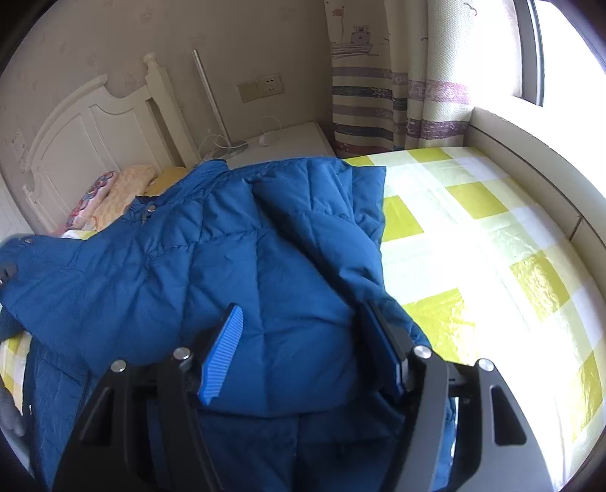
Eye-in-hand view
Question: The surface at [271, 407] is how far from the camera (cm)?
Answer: ~9.0 centimetres

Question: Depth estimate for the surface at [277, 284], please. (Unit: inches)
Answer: ~5.1 inches

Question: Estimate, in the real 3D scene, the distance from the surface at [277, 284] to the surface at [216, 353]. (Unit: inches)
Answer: ~2.3 inches

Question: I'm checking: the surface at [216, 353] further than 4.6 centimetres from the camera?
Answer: Yes

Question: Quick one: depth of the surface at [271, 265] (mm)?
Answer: ~141 millimetres

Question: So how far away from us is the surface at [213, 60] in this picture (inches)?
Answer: ~25.3 inches

